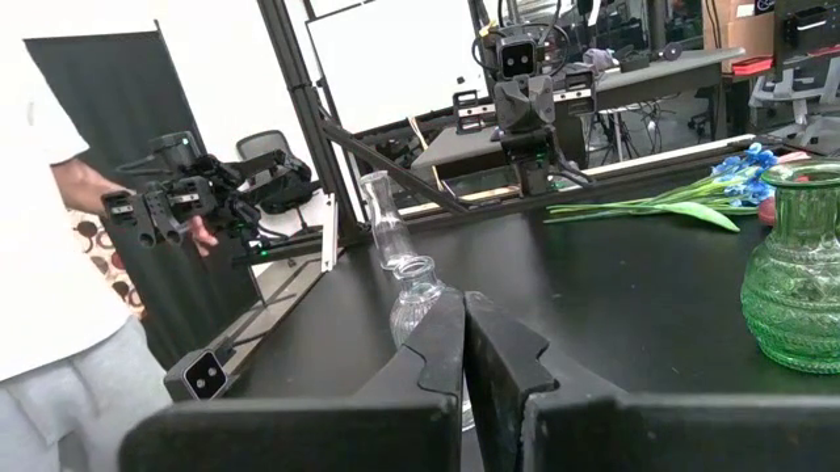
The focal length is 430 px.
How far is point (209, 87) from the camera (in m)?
3.317
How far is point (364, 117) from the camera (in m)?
3.480
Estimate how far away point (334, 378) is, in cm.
43.0
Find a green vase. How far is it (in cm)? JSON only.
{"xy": [792, 281], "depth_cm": 26.9}
